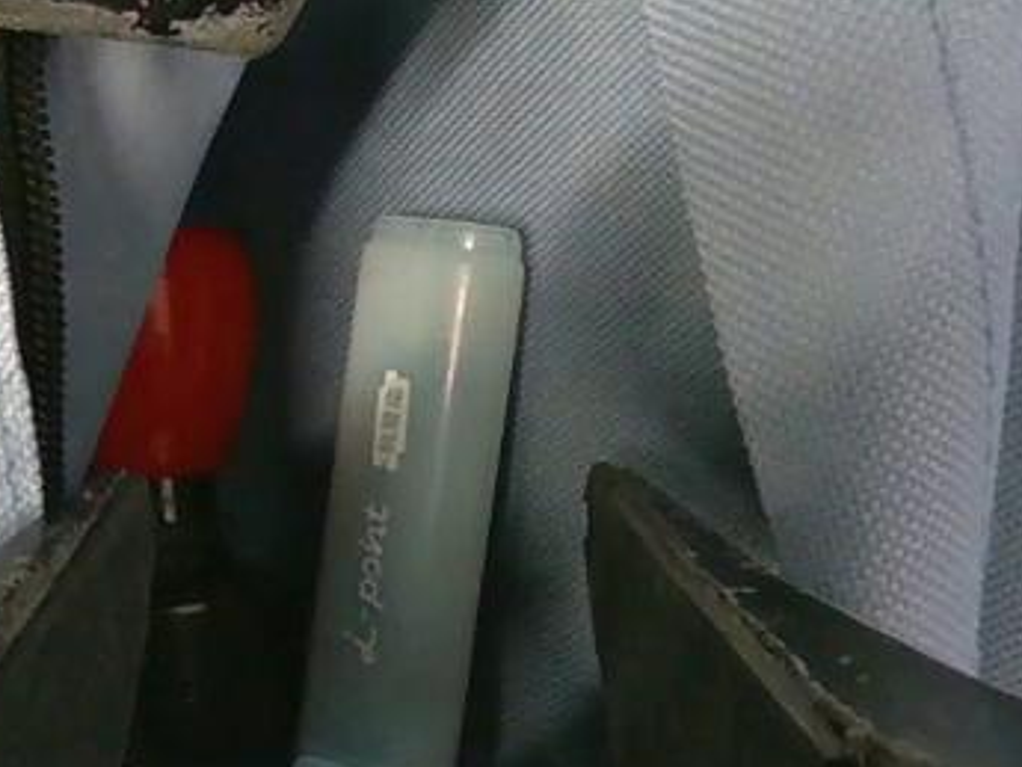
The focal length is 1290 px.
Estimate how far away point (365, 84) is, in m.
0.178
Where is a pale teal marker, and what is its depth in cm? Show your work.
Location: (401, 564)
Edge pixels: (316, 612), (474, 634)
Apparent size = sqrt((474 - 316)^2 + (634 - 612)^2) = 160 px
Real size: about 2.1 cm
Depth = focal length * real size / apparent size = 1290 * 2.1 / 160 = 16.9 cm
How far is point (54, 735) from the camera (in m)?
0.106
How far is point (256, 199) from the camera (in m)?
0.184
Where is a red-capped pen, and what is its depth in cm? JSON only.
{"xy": [179, 353], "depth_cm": 15.8}
